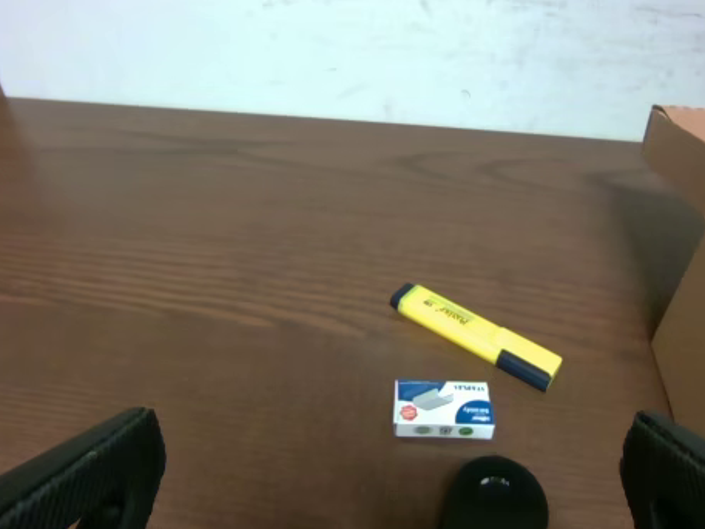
For the point at [537, 392] and the point at [361, 167], whose distance to the camera is larger?
[A] the point at [361, 167]
[B] the point at [537, 392]

A

For this image, determine the depth of the point at [284, 36].
[A] 83.3 cm
[B] 122.2 cm
[C] 179.1 cm
[D] 56.8 cm

D

How far is the point at [579, 249] from me, looking through this camera?
[A] 78.7 cm
[B] 40.3 cm
[C] 153.8 cm

B

Camera distance of the point at [213, 469]?
[A] 14.3 cm
[B] 7.8 cm
[C] 26.1 cm
[D] 4.3 cm

C

Please tell me the depth of the point at [330, 287] as seen from the camera.
[A] 68.9 cm
[B] 37.0 cm
[C] 128.4 cm

B

From this vantage point, how far off is the point at [398, 440]?
[A] 27.0 cm
[B] 45.4 cm

A

Please determine how far apart the point at [284, 36] and the point at [361, 167] are.
[A] 28.9 cm
[B] 18.7 cm
[C] 7.9 cm
[D] 12.1 cm

B

